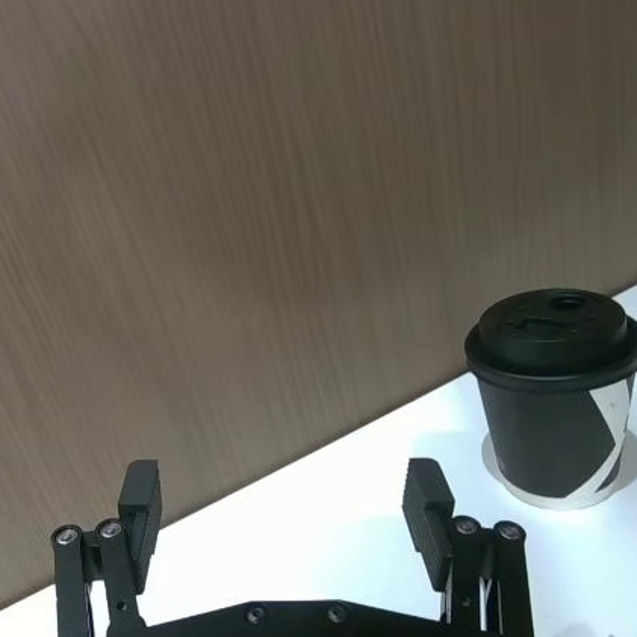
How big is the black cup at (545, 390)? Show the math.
True size ≈ 12.2 cm
Opposite edges: (520, 496), (570, 289)
Size in pixels = √((570 - 520)² + (496 - 289)²) = 213 px
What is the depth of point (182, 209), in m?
0.36
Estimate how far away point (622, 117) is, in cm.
49.5
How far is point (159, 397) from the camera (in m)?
0.39
